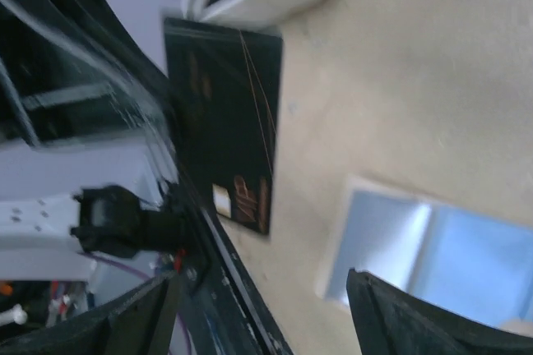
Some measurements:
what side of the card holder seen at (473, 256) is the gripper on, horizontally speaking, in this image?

left

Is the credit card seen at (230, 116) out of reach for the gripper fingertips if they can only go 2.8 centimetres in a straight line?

yes

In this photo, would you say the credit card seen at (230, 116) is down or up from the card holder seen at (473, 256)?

up

